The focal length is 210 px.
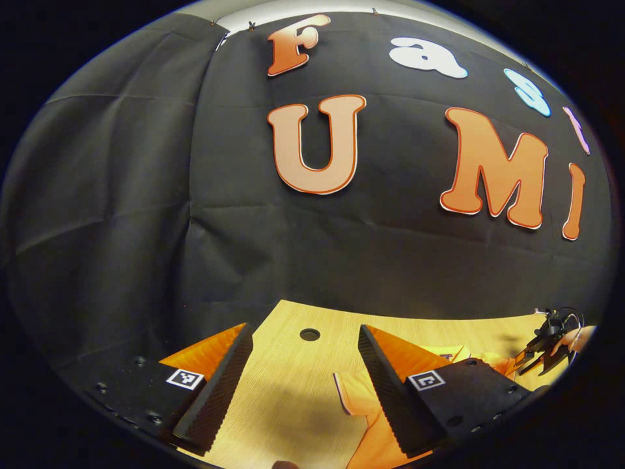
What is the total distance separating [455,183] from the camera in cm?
39.3

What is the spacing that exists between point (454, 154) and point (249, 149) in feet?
1.856

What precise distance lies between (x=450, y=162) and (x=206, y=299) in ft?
2.909

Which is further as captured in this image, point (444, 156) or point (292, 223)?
point (292, 223)

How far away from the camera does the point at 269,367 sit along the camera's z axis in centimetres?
37.3

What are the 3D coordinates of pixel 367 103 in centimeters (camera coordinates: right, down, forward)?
(14.1, -37.7, 41.9)

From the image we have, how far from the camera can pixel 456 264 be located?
17.93 inches

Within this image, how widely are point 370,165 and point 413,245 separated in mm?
253

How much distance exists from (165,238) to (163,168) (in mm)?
250

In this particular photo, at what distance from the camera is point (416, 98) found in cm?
35.6

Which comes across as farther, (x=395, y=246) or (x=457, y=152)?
(x=395, y=246)

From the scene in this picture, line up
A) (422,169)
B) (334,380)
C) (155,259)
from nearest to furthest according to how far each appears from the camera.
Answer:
1. (334,380)
2. (422,169)
3. (155,259)

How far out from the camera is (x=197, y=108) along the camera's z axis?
0.522 meters

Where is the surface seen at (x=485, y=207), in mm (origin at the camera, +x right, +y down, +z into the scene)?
(420, -78, 374)

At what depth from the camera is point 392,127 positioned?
41.2 centimetres

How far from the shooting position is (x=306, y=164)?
55.1 centimetres

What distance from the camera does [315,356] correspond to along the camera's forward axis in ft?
1.378

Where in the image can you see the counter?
(294,404)
